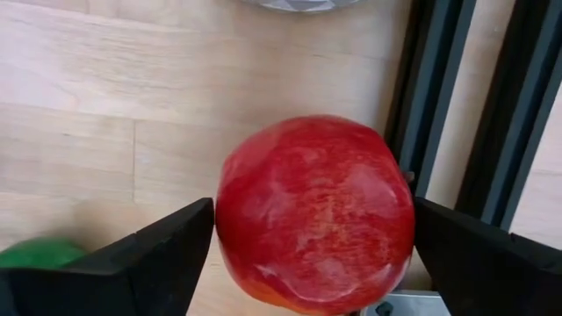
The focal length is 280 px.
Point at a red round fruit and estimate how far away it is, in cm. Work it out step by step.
Position in the image: (315, 211)
Endpoints: (215, 215), (414, 215)
Apparent size = 414 − 215 = 199 px
Physical size ≈ 6.4 cm
Depth = focal length × physical size ÷ apparent size = 280 × 6.4 ÷ 199 = 9.0 cm
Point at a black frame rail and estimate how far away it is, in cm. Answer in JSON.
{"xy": [492, 132], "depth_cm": 15.1}
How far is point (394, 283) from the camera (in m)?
0.089
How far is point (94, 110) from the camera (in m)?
0.140
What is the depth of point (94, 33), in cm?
13.2
